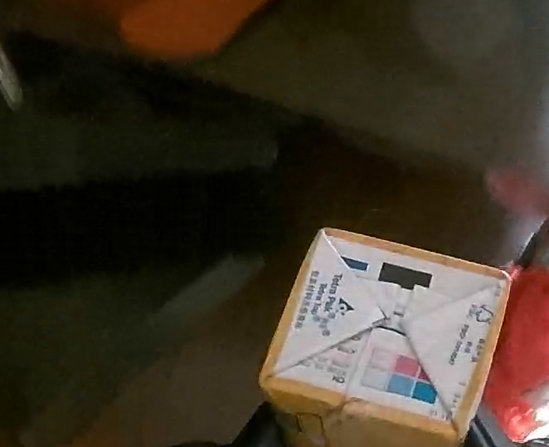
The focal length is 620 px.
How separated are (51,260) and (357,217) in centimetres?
21.1

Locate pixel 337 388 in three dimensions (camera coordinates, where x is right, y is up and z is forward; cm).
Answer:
(1.0, -2.7, 10.1)

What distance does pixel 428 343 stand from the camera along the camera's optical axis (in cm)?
10.0

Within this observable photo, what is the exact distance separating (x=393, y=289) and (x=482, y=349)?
1.9 cm

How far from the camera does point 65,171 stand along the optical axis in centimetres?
41.9

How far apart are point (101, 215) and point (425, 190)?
220 mm

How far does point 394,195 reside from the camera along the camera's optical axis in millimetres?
420

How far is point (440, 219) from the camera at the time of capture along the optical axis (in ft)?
1.364

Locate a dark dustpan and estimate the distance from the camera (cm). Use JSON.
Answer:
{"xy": [64, 297], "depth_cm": 38.6}

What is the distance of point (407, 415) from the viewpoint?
96 mm

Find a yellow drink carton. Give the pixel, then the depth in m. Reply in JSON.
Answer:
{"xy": [379, 363], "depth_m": 0.101}

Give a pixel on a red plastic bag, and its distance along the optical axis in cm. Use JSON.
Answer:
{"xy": [545, 338], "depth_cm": 31.8}

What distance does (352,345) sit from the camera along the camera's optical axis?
0.341 feet

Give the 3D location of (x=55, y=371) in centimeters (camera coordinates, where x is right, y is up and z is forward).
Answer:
(-13.9, -8.9, 36.4)

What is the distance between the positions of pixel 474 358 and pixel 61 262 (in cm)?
34.6

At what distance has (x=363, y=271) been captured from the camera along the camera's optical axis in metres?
0.110

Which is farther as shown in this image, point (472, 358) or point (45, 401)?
point (45, 401)

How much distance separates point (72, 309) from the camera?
382mm
